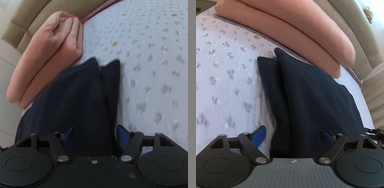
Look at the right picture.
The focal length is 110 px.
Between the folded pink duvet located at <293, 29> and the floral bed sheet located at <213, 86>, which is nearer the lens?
The floral bed sheet
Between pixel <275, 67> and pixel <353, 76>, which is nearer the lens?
Pixel <275, 67>
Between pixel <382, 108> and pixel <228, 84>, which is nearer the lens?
Pixel <228, 84>
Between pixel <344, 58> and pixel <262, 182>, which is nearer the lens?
Pixel <262, 182>
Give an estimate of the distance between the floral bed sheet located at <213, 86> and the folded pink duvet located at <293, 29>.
Approx. 28.3 cm
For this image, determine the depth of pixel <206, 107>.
Approx. 12.1 cm
